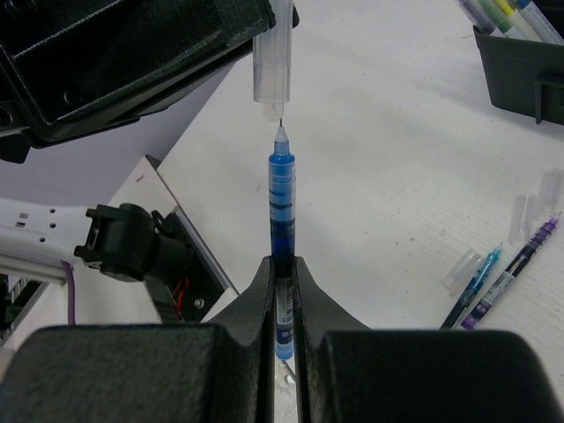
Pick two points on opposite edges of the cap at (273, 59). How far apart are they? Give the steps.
Actual size ~ 1.0 cm
Opposite edges: (253, 59), (290, 60)
Size in the image = sqrt((290 - 253)**2 + (60 - 59)**2) = 37 px
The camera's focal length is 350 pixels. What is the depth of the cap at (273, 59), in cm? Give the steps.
Distance from the camera = focal length * actual size / size in the image = 350 * 1.0 / 37 = 9.5 cm
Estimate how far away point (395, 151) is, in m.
0.390
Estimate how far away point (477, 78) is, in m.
0.364
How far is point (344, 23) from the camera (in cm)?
51.4
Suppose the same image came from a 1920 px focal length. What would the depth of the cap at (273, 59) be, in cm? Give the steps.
Distance from the camera = focal length * actual size / size in the image = 1920 * 1.0 / 37 = 51.9 cm
